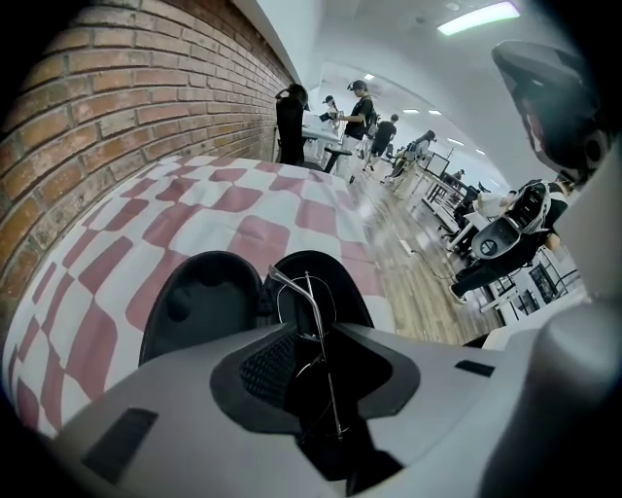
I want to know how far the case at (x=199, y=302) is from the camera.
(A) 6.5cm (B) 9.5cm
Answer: (B) 9.5cm
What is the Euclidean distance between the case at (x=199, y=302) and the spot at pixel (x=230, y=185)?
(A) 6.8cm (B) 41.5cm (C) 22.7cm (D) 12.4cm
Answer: (C) 22.7cm
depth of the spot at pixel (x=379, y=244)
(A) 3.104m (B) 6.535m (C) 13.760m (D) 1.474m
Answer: (D) 1.474m
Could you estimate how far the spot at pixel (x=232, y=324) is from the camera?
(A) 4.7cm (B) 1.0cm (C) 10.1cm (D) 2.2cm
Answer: (C) 10.1cm
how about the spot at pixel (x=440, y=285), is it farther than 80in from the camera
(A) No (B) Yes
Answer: (A) No
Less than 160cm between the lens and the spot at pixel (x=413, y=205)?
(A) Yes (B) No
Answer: (B) No
